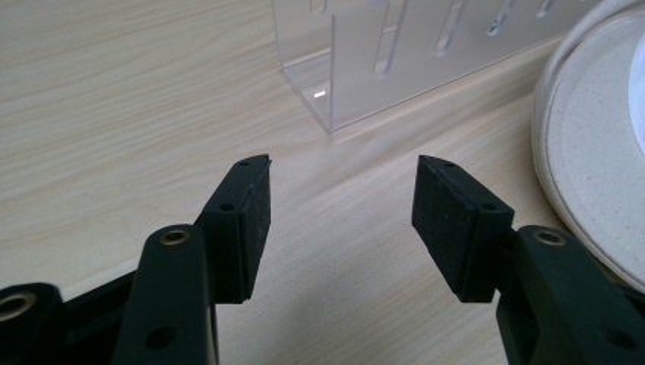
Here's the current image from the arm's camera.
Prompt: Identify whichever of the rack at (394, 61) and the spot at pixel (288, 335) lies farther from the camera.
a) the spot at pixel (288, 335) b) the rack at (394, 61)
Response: b

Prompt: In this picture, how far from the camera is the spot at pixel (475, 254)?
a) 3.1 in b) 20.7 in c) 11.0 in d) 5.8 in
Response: a

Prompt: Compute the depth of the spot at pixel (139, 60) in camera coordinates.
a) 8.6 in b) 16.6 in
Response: a

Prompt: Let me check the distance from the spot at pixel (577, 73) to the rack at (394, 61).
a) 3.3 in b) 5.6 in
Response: a

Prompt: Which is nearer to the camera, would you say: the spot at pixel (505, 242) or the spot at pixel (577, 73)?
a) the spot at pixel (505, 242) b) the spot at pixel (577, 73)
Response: a

